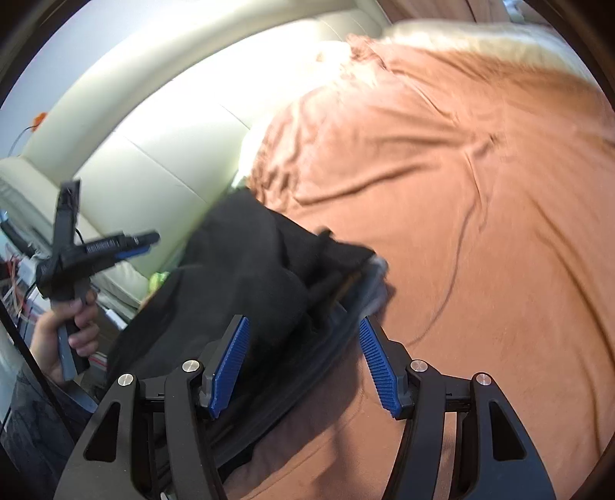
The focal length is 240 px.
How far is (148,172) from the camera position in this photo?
29.19 inches

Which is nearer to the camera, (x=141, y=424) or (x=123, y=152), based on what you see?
(x=141, y=424)

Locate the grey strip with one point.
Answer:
(374, 284)

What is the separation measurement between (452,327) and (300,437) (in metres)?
0.17

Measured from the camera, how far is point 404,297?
0.763ft

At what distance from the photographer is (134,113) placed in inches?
26.09

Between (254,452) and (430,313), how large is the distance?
0.23 m

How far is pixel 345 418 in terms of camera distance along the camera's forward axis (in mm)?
177

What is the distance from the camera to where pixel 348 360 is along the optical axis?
215 millimetres

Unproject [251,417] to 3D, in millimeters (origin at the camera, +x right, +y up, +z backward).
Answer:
(-42, -122, -154)

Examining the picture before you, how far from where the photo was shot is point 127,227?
2.349 ft

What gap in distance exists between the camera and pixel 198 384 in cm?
6.8

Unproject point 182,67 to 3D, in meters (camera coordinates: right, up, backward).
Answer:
(-0.562, 0.863, -0.728)

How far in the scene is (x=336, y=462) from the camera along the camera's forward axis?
15.0 cm

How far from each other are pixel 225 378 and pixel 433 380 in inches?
2.84

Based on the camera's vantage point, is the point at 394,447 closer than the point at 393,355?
No

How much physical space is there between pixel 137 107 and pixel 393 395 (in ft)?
3.77

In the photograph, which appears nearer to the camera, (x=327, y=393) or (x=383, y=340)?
(x=383, y=340)
